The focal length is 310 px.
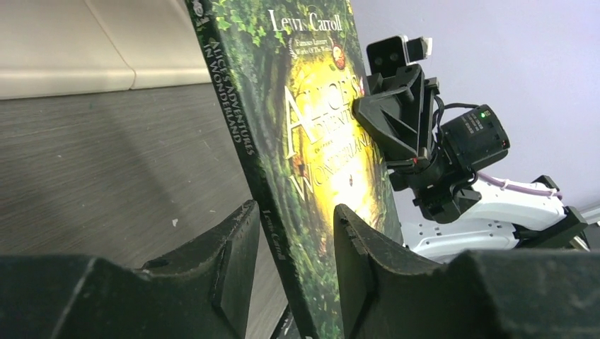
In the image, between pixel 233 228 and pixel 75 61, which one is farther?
pixel 75 61

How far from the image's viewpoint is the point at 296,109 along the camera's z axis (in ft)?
0.54

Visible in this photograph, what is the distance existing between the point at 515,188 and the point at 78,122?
22.16 inches

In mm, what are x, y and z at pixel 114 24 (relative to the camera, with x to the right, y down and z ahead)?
(-240, -191, 391)

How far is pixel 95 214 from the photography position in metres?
0.29

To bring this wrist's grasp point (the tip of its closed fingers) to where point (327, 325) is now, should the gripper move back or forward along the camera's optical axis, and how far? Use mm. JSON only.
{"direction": "forward", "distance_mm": 21}

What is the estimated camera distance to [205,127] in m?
0.49

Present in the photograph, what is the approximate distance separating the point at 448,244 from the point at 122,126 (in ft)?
1.67

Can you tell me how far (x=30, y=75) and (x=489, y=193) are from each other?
0.53 meters

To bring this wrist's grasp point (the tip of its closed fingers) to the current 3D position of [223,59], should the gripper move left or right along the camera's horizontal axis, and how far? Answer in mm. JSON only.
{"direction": "left", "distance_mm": 30}

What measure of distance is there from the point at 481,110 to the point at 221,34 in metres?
0.31

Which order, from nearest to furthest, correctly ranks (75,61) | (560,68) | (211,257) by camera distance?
(211,257) → (75,61) → (560,68)

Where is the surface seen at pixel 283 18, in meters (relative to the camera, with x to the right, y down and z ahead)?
(-0.009, -0.081, 0.161)

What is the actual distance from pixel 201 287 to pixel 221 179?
41.2 centimetres

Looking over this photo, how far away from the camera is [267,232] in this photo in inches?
5.96

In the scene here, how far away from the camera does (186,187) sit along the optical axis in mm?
397

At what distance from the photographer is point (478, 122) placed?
0.33m

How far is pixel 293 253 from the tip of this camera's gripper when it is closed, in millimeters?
23

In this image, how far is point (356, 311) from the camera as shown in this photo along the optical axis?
8.7cm

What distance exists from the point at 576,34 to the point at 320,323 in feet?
2.52

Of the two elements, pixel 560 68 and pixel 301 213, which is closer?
pixel 301 213

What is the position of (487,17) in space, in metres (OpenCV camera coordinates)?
(0.389, -0.321, 0.627)

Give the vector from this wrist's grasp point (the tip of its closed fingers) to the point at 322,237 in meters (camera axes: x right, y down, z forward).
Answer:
(0.015, 0.020, 0.025)

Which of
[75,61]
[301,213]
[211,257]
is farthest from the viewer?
[75,61]

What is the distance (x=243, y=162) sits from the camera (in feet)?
0.47

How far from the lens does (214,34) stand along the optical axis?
0.13 metres
